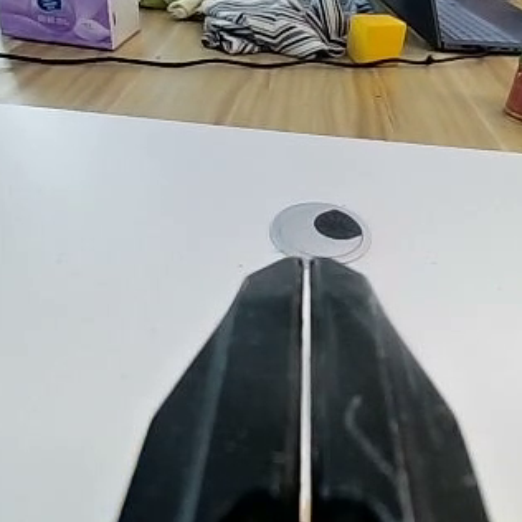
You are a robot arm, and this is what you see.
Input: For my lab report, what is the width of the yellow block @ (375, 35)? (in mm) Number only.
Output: 62
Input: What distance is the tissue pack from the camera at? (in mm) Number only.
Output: 523
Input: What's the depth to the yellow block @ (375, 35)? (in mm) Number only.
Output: 554
